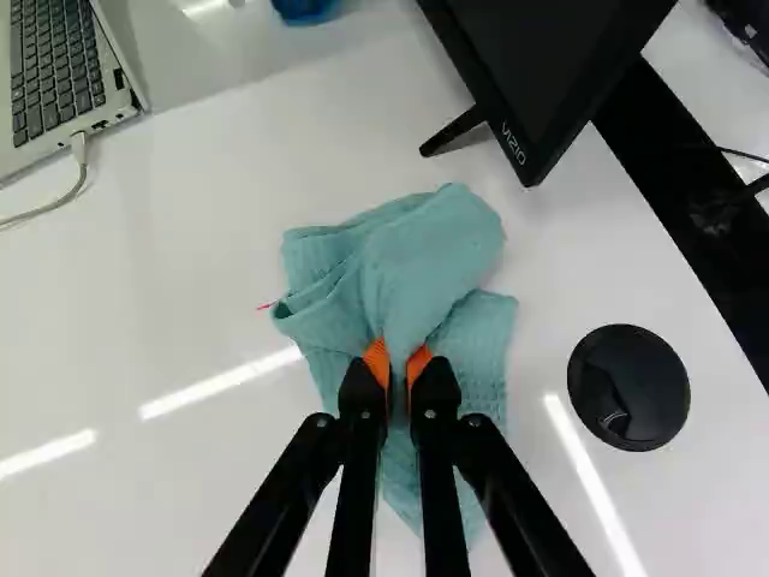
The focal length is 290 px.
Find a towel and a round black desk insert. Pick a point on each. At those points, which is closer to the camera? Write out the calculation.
Towel: pixel (421, 266), depth ≈ 17.3 cm
Round black desk insert: pixel (627, 385), depth ≈ 20.7 cm
Depths: 17.3 < 20.7
Closer to the camera: towel
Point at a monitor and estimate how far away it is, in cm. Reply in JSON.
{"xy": [553, 61], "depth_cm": 14.1}
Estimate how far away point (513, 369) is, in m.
0.213
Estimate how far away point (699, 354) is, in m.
0.212
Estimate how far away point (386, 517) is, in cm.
19.3
